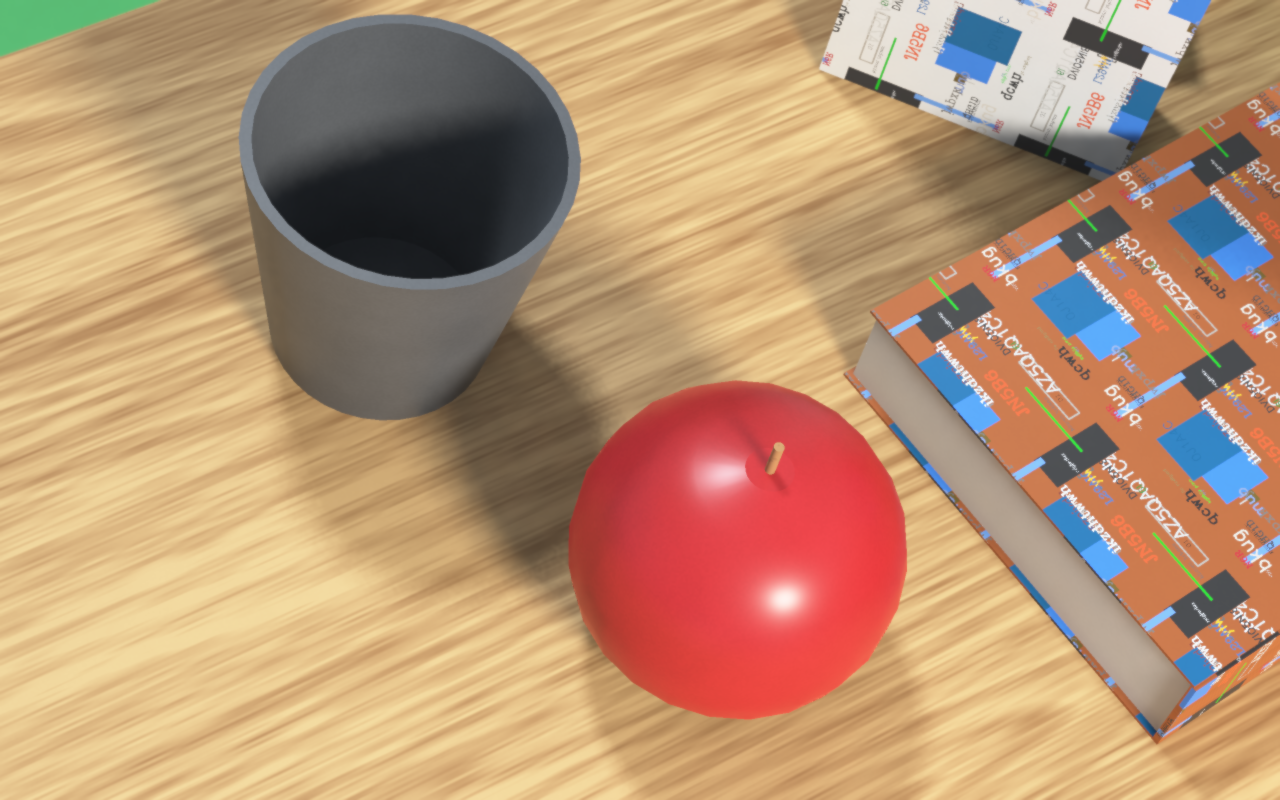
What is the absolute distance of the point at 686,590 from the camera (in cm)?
67.0

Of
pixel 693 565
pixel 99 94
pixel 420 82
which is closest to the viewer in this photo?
pixel 693 565

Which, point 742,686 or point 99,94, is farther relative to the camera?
point 99,94

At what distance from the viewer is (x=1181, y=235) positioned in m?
0.792

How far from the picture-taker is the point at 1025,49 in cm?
80.6

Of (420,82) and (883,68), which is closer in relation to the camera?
(420,82)

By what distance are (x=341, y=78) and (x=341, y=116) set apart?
0.52 inches

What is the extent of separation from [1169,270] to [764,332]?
0.110 m

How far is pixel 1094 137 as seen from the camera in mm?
824

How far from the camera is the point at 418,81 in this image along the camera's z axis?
739 mm

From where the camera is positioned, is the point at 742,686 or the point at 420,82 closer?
the point at 742,686

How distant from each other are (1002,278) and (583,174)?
0.120m

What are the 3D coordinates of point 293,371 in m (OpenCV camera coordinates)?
(-0.089, -0.007, 0.750)

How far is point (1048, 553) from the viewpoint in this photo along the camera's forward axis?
2.452ft

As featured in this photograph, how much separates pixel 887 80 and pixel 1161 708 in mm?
204

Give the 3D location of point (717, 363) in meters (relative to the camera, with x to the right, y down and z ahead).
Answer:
(0.021, -0.010, 0.782)

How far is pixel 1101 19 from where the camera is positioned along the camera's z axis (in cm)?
78.8

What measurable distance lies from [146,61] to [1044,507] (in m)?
0.274

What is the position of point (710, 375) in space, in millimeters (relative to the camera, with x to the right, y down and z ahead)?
(19, -7, 779)

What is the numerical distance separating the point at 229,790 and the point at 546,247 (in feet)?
0.489

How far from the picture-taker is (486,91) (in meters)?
0.735

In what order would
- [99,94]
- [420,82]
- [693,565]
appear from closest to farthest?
[693,565] → [420,82] → [99,94]

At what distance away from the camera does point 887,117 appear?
2.747 feet
